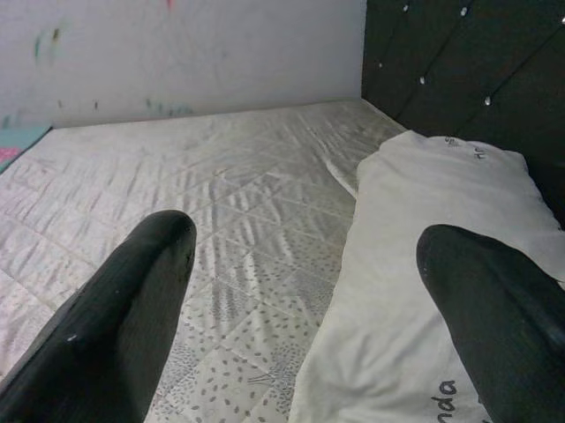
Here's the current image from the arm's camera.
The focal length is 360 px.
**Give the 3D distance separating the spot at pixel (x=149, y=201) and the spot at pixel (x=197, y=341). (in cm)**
Going straight from the spot at pixel (x=149, y=201) to the spot at pixel (x=197, y=341) covers 42.0 centimetres.

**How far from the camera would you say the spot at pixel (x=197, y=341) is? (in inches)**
Measured from the camera, the spot at pixel (x=197, y=341) is 19.7 inches away.

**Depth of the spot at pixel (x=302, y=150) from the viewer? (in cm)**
The z-distance from the camera to the spot at pixel (x=302, y=150) is 103.8 centimetres.

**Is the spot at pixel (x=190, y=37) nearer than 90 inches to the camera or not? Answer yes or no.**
yes

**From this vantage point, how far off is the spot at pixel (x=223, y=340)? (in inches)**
The estimated depth of the spot at pixel (x=223, y=340) from the camera is 19.7 inches.

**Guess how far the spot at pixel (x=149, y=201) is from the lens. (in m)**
The estimated depth of the spot at pixel (x=149, y=201) from the camera is 0.815 metres.

